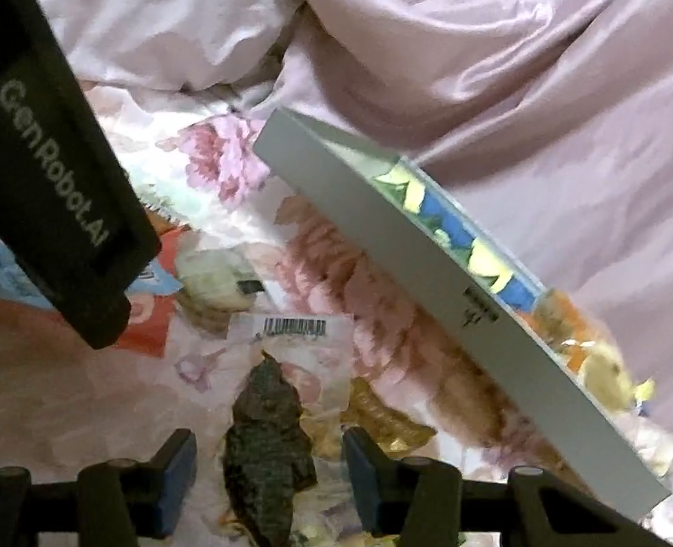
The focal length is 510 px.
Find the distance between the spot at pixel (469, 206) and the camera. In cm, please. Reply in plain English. Relative to the camera, the spot at pixel (469, 206) sits at a depth of 63.3 centimeters.
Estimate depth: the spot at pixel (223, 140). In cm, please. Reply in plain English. The range from the camera to the spot at pixel (223, 140) is 39.4 centimeters.
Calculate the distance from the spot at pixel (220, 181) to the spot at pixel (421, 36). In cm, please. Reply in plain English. Between the spot at pixel (220, 181) and the spot at pixel (421, 36), the distance is 25.3 centimeters.
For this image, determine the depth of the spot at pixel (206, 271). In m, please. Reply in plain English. From where the picture was taken, the spot at pixel (206, 271) is about 0.258 meters away.
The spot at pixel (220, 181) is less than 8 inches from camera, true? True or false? false
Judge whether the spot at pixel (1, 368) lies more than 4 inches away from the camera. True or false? true
